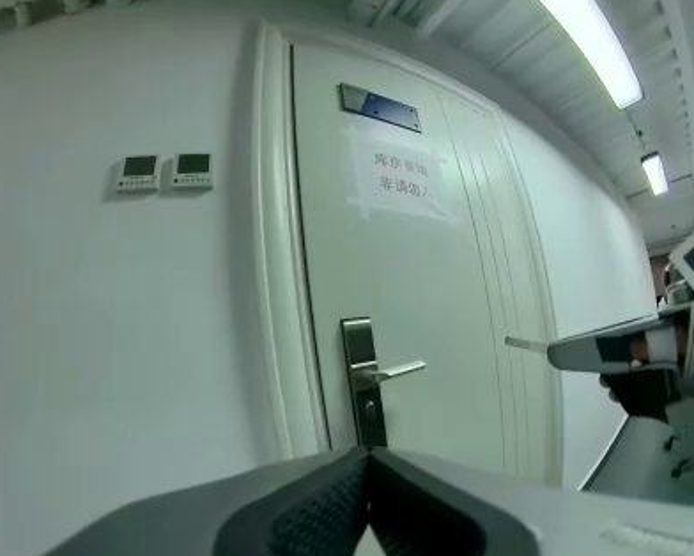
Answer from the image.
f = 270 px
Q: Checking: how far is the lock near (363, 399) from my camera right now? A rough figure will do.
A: 51 centimetres
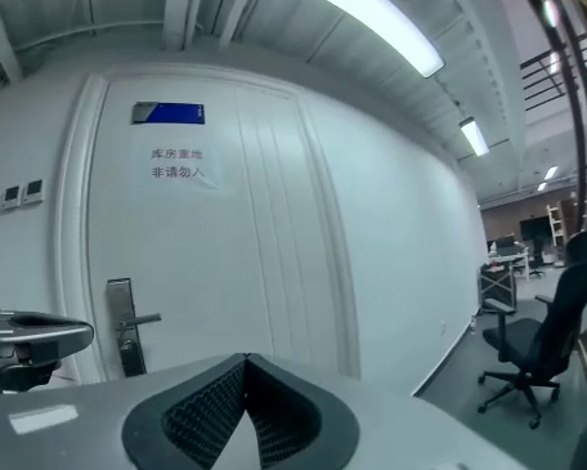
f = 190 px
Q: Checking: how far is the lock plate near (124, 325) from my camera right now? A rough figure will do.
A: 37 centimetres
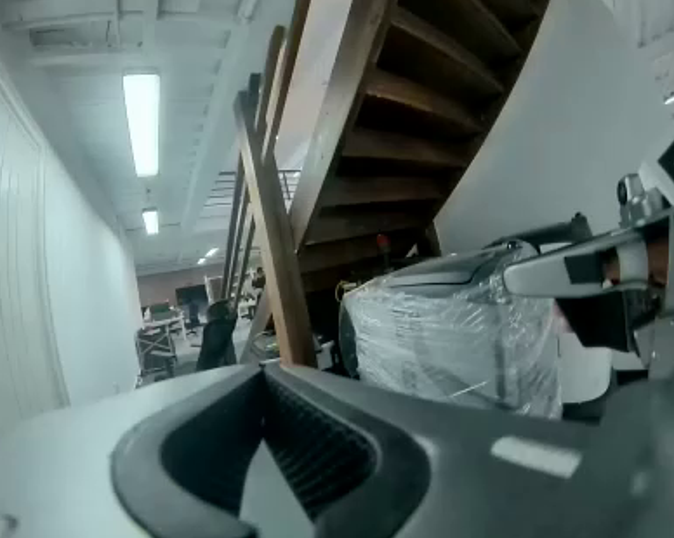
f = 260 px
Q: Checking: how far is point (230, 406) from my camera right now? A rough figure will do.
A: 8 centimetres
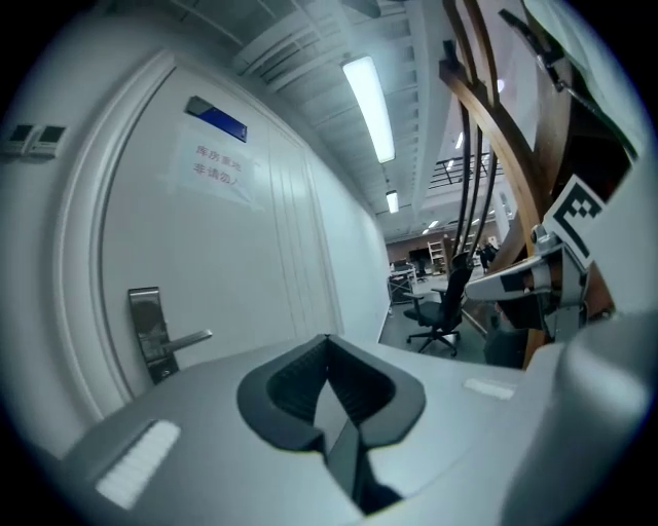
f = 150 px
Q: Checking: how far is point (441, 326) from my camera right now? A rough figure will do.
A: 123 centimetres
